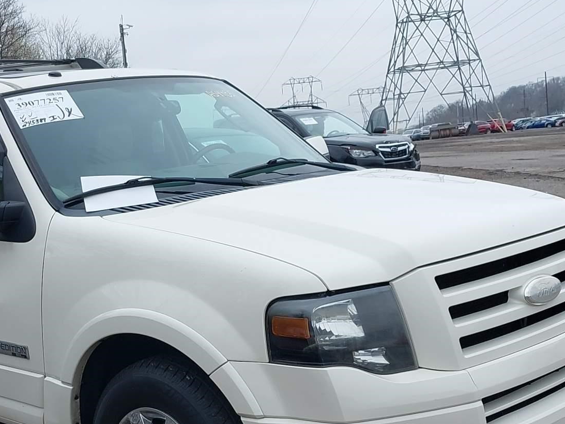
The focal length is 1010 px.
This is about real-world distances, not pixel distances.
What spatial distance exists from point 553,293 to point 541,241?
208mm

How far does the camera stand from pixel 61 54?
158 ft

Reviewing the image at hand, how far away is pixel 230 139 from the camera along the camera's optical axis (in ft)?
16.4

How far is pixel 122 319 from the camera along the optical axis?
3693mm

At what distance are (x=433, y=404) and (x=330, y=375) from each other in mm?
358

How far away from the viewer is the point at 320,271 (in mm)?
3325

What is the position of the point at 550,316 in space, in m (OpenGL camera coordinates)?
(1.00, -0.39, -3.87)

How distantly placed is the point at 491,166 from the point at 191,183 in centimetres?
2445

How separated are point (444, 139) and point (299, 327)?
6497 centimetres

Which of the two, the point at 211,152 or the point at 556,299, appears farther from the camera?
the point at 211,152

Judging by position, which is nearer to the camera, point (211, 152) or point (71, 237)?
point (71, 237)

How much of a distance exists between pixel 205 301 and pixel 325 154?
85.2 inches

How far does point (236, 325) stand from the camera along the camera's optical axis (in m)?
3.38

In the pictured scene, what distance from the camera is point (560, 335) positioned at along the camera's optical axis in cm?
384

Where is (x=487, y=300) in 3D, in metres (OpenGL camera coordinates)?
(0.72, -0.31, -3.62)

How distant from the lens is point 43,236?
4.08 meters

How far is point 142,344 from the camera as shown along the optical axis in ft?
12.7

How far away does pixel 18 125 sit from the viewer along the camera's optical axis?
4406mm

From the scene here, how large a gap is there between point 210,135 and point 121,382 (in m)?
1.64

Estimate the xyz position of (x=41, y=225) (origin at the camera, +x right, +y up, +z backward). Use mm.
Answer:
(-999, -55, -4103)
